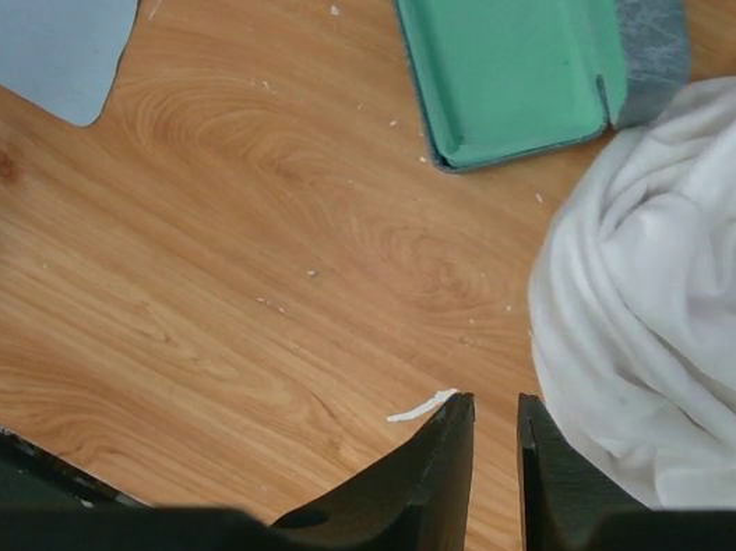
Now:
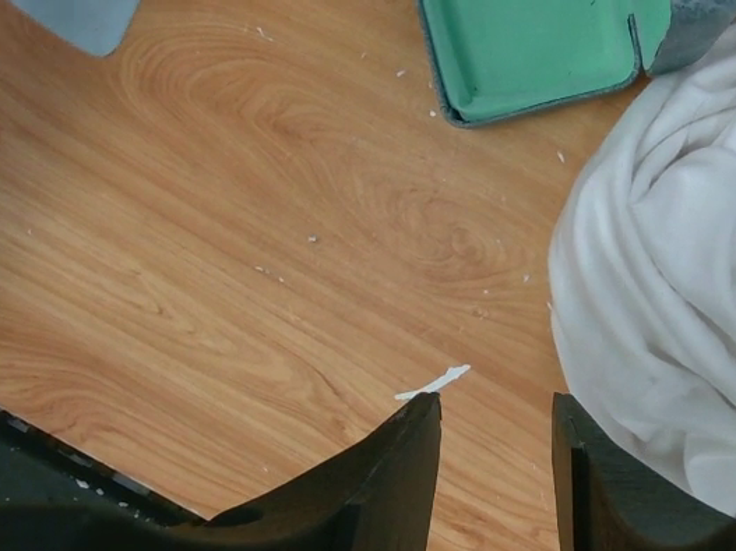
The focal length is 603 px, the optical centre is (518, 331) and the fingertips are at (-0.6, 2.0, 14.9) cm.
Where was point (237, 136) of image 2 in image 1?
[242, 179]
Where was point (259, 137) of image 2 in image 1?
[262, 179]
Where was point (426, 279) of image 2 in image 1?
[416, 309]
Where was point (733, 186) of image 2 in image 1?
[688, 228]
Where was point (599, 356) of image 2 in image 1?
[575, 379]
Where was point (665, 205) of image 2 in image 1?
[629, 245]
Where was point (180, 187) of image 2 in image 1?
[189, 225]
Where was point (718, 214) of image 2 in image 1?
[675, 252]
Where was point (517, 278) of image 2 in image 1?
[500, 308]
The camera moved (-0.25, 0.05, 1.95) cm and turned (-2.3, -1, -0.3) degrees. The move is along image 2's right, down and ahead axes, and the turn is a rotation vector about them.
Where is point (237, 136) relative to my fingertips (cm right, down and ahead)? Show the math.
Match in image 1: (242, 179)
Lens distortion: small
With the camera's turn undone = (242, 179) rotated by (2.3, 1, 0.3) degrees = (253, 153)
Parallax in y = 153 - 136 = 17 px
Pixels from centre = 153 - 331 = -178 px
Depth = (focal length * move down - pixels from centre * move ahead) / parallax = (603 * 0.05 - (-178) * 1.95) / 17 = (30.15 - (-347.1)) / 17 = 377.25 / 17 = 22.2 cm
Right of the camera = (x - centre x) * depth / focal length = (237 - 518) * 22.2 / 603 = -10.3 cm
Down from the camera = (y - centre y) * depth / focal length = (136 - 331) * 22.2 / 603 = -7.2 cm
Offset = (right, down, depth) - fingertips = (-10.3, -7.2, 22.2) - (-0.6, 2.0, 14.9) = (-9.7, -9.2, 7.3) cm
Would closing now pinch that exact spot? no
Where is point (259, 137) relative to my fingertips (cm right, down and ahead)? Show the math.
Match in image 1: (262, 179)
Lens distortion: small
With the camera's turn undone = (262, 179) rotated by (2.3, 1, 0.3) degrees = (272, 153)
Parallax in y = 153 - 137 = 16 px
Pixels from centre = 153 - 331 = -178 px
Depth = (focal length * move down - pixels from centre * move ahead) / parallax = (603 * 0.05 - (-178) * 1.95) / 16 = (30.15 - (-347.1)) / 16 = 377.25 / 16 = 23.6 cm
Right of the camera = (x - centre x) * depth / focal length = (259 - 518) * 23.6 / 603 = -10.1 cm
Down from the camera = (y - centre y) * depth / focal length = (137 - 331) * 23.6 / 603 = -7.6 cm
Offset = (right, down, depth) - fingertips = (-10.1, -7.6, 23.6) - (-0.6, 2.0, 14.9) = (-9.5, -9.6, 8.7) cm
Would closing now pinch that exact spot? no
